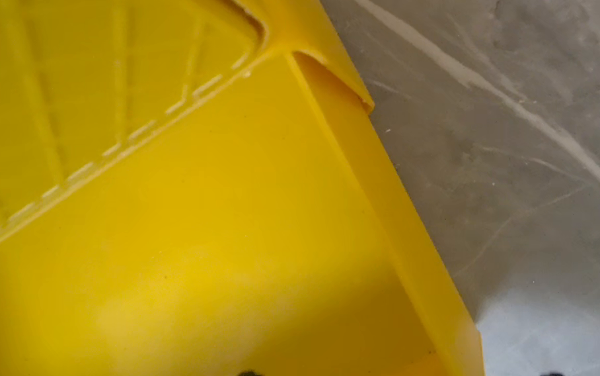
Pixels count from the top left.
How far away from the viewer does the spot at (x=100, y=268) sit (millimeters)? Around 186 millimeters.
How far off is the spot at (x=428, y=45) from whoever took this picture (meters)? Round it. Around 0.14 meters.
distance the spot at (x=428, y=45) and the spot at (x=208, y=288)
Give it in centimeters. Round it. Around 11 centimeters.
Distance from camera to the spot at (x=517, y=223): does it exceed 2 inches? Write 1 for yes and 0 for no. 1
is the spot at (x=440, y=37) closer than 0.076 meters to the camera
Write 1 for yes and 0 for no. 0
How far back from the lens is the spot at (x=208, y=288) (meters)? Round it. Around 0.17 meters.
